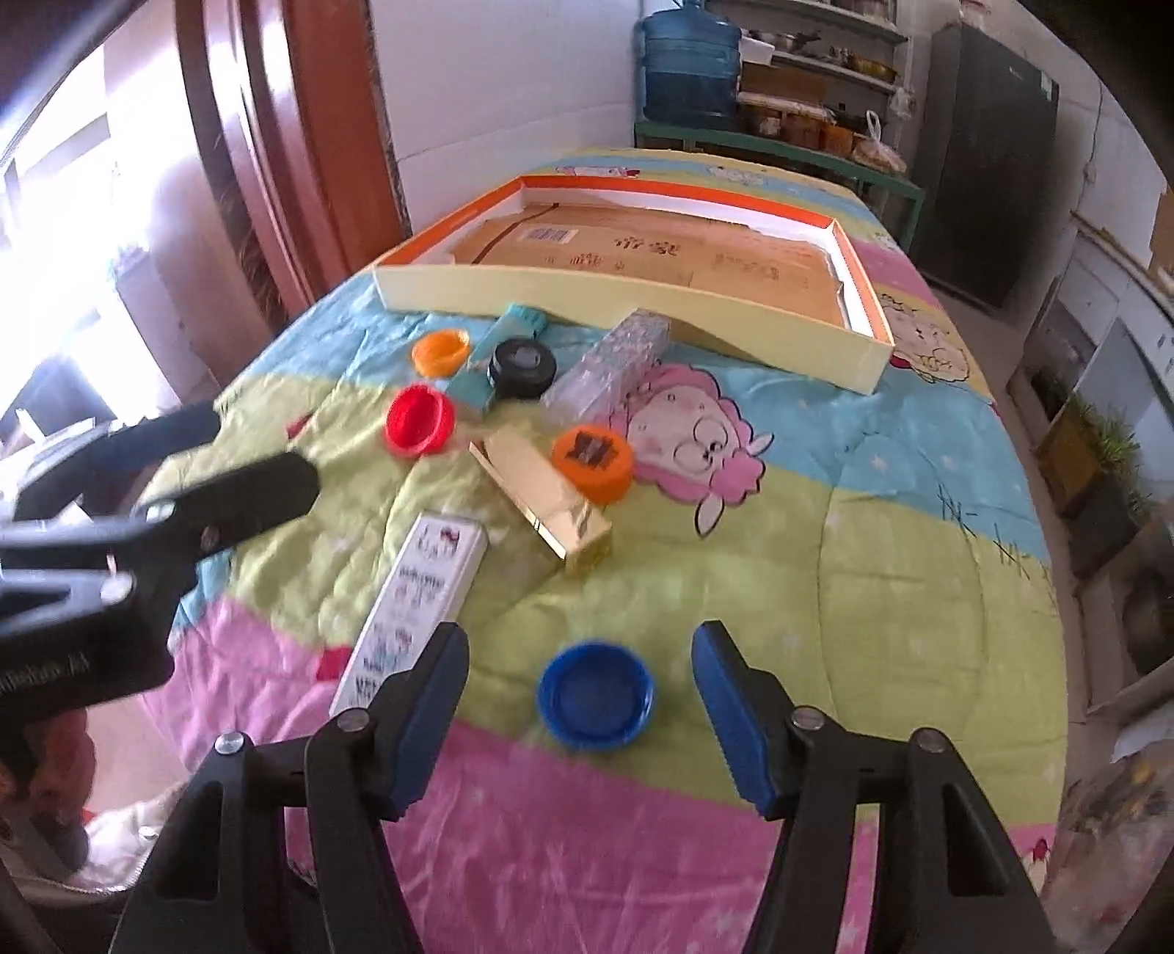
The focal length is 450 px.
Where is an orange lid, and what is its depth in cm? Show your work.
Position in the image: (593, 456)
Endpoints: (565, 431), (628, 489)
Apparent size = √((628 − 565)² + (489 − 431)²) = 86 px
True size ≈ 3.2 cm
Distance = focal length × true size / apparent size = 450 × 3.2 / 86 = 16.7 cm
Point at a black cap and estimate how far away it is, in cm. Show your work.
Position in the image: (523, 364)
Endpoints: (487, 369), (557, 367)
Apparent size = √((557 − 487)² + (369 − 367)²) = 70 px
True size ≈ 3.1 cm
Distance = focal length × true size / apparent size = 450 × 3.1 / 70 = 19.9 cm
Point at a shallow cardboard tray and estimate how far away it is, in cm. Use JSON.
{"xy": [661, 294], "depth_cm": 19.6}
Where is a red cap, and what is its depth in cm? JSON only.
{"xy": [419, 419], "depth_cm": 18.1}
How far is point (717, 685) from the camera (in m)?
0.090
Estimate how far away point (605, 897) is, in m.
0.088
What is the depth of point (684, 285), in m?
0.251
